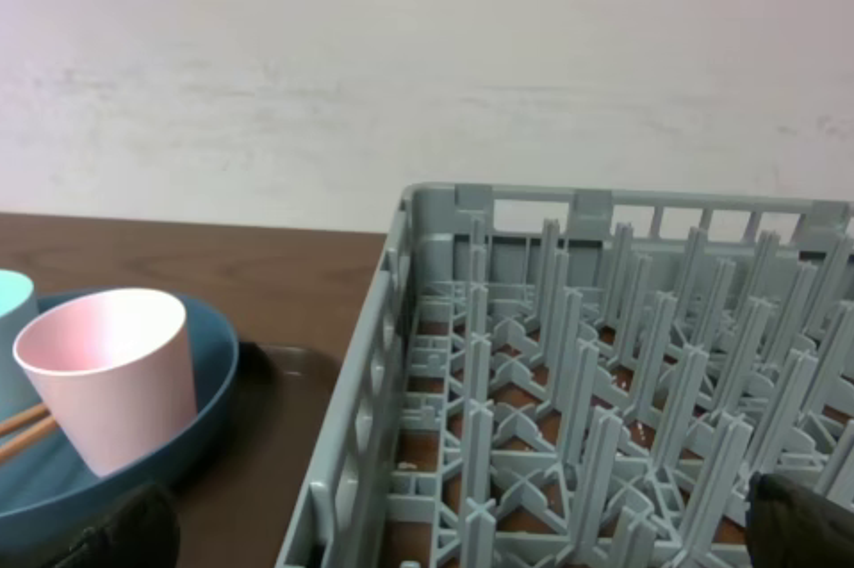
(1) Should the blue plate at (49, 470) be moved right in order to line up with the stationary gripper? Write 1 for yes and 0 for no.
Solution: 1
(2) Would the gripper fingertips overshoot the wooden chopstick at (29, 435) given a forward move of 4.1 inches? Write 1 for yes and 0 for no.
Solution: 0
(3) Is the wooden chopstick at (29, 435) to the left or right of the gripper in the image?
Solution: Left
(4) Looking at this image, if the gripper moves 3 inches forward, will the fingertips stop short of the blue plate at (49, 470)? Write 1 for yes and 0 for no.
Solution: 1
